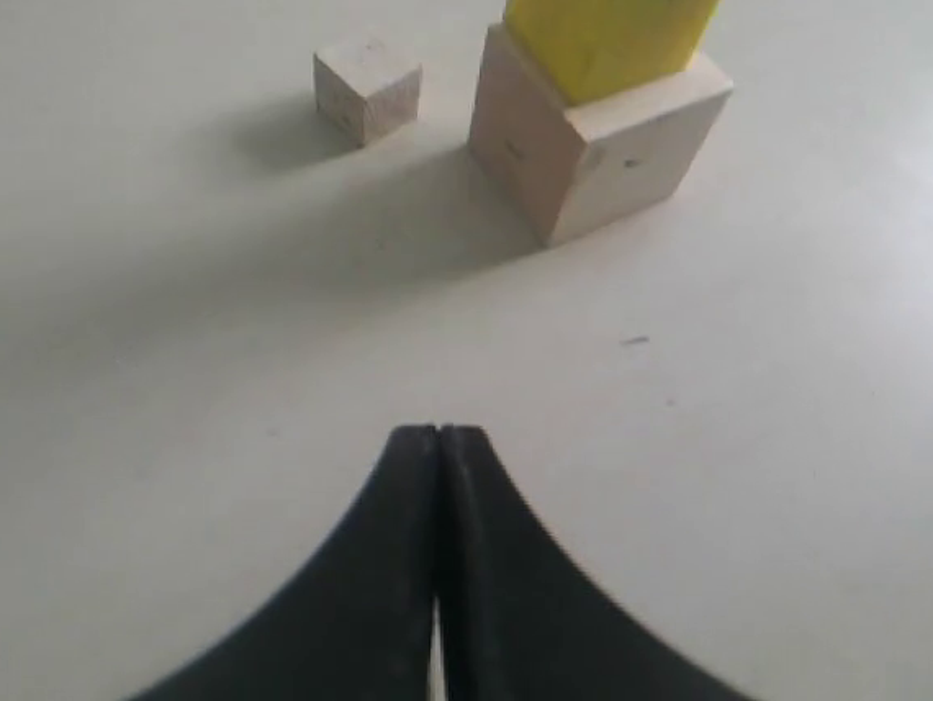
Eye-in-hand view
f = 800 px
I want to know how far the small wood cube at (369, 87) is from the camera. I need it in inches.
15.4 inches.
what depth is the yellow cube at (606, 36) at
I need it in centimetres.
30.7 centimetres.
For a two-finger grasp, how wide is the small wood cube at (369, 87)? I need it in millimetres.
53 millimetres.
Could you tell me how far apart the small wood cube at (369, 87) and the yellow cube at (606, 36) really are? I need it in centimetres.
12.9 centimetres.
